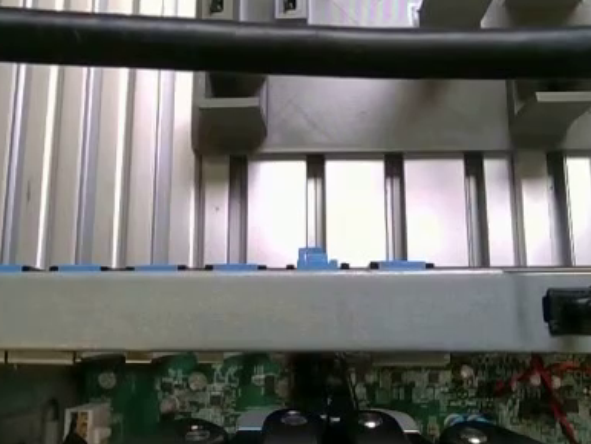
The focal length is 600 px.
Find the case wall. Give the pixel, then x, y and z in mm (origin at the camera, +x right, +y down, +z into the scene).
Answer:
(244, 310), at (-11, 18, 124)

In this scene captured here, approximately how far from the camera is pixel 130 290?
0.12 m

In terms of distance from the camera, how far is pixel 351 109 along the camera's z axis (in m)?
0.31

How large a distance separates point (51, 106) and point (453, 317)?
0.865 ft

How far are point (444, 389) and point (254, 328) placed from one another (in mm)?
168

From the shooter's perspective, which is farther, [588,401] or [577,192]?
[577,192]

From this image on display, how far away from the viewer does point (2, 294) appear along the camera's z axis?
12.6 cm

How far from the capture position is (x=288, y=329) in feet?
0.40

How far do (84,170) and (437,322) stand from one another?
235 millimetres

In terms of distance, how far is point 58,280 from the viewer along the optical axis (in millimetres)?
126

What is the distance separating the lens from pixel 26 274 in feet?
0.42

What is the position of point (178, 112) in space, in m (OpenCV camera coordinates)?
(-0.061, -0.057, 0.312)

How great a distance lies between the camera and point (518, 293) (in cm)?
12.3

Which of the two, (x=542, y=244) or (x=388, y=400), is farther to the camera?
(x=542, y=244)

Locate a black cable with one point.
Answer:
(274, 42)

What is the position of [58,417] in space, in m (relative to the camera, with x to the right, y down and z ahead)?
(-0.105, 0.086, 0.261)

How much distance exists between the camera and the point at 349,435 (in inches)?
4.44

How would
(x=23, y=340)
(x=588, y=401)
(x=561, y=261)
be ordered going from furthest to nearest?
(x=561, y=261)
(x=588, y=401)
(x=23, y=340)

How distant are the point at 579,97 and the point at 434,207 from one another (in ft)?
0.27
